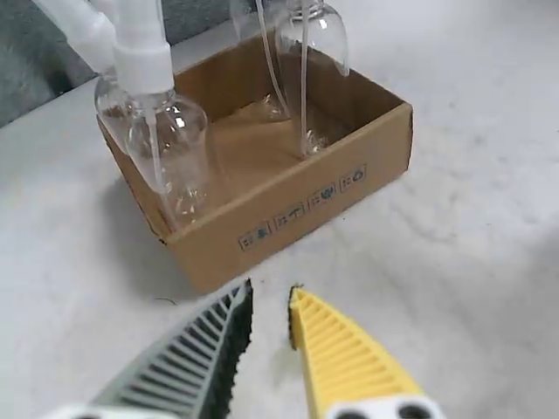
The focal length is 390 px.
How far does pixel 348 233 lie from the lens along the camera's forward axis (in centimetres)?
22.3

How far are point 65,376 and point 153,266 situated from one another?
0.070 m

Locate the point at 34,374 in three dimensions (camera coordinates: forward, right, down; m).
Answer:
(0.205, -0.128, 0.085)

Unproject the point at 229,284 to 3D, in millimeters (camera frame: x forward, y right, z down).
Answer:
(218, -28, 41)

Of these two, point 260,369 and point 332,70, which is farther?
point 332,70

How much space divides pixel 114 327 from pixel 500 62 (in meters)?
0.315

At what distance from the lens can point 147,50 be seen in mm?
153

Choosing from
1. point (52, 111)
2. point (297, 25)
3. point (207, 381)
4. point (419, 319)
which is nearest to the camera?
point (207, 381)

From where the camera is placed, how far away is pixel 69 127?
360 millimetres

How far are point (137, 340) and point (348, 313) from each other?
0.110 m

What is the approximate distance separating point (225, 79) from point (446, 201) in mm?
195

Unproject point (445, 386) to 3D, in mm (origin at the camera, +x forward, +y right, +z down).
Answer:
(161, 67, 72)

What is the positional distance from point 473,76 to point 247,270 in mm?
216

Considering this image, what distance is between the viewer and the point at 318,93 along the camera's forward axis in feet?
0.976

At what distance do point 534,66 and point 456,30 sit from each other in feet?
0.273

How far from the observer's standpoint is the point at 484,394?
15.6cm

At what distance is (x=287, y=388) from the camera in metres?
0.175

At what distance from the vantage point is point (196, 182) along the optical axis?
20.0 centimetres

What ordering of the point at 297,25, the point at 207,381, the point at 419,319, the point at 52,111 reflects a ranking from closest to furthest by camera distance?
the point at 207,381
the point at 419,319
the point at 297,25
the point at 52,111

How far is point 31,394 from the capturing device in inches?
7.79

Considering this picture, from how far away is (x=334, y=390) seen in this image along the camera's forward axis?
8.8 centimetres

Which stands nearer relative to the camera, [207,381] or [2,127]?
[207,381]

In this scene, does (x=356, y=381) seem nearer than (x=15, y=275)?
Yes
